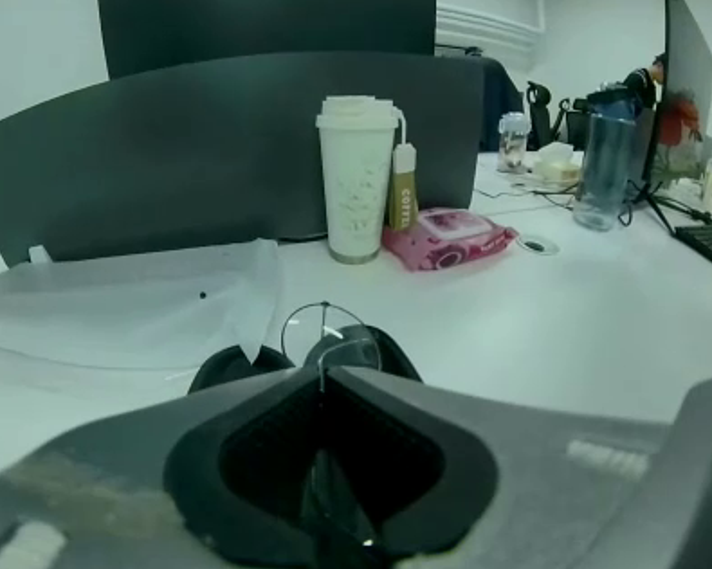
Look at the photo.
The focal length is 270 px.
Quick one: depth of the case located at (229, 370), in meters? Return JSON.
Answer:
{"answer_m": 0.182}
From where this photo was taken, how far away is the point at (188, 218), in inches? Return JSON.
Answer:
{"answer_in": 12.0}
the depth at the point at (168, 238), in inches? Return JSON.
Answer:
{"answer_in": 12.3}
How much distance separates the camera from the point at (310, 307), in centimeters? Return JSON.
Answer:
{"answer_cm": 27.7}
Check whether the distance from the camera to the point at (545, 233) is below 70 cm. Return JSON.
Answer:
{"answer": true}
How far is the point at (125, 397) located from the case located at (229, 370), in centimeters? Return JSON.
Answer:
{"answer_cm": 9.7}
